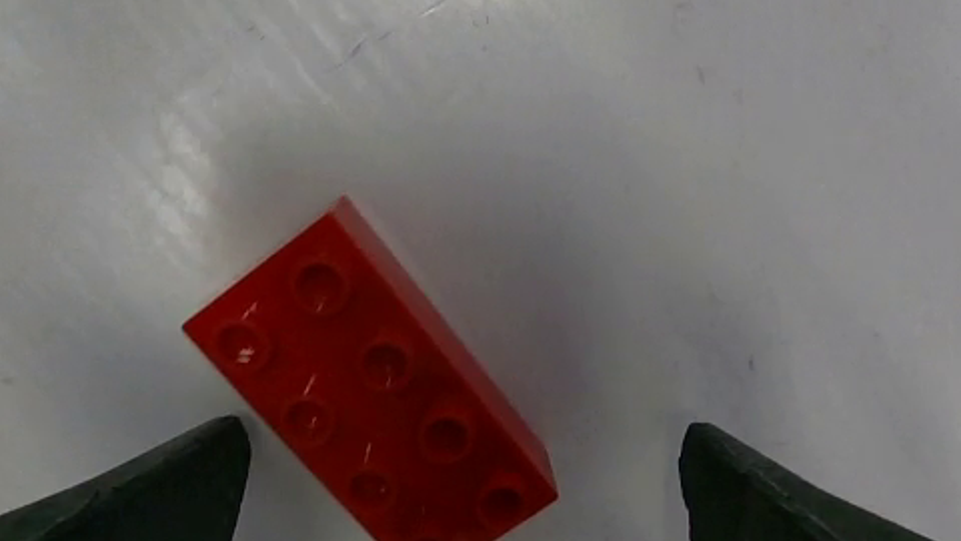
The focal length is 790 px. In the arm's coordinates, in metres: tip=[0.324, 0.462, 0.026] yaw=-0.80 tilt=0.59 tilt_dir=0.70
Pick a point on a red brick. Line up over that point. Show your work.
Red brick: at (375, 389)
Spot straight below the gripper: (460, 438)
Error right in the image ≈ -0.014 m
Error up in the image ≈ 0.016 m
Image right, in the arm's axes = (cos(yaw), sin(yaw)) = (cos(-0.80), sin(-0.80)) = (0.697, -0.717)
Image up, in the arm's axes = (-sin(yaw), cos(yaw)) = (0.717, 0.697)
Move = error right × image right + error up × image up = -0.014 × (0.697, -0.717) + 0.016 × (0.717, 0.697) = (0.002, 0.021) m
New position = tip + move = (0.324, 0.462) + (0.002, 0.021) = (0.326, 0.483) m
Distance to move = √(0.002² + 0.021²) = 0.021 m
Lined up before moving (within 0.02 m)? 0.021 ≥ 0.02, so no
